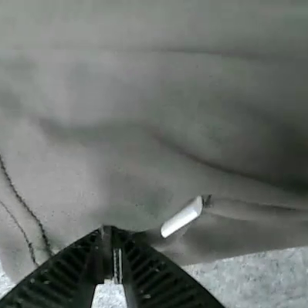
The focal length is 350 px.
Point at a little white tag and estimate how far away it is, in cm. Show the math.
Pixel: (181, 218)
Opposite edges: (161, 235), (204, 201)
Apparent size = sqrt((204 - 161)**2 + (235 - 201)**2) = 55 px
Actual size ~ 2.2 cm
Depth = focal length * actual size / apparent size = 350 * 2.2 / 55 = 14.0 cm
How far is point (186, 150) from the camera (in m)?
0.140
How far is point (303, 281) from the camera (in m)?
0.172
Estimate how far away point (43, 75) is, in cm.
13.0
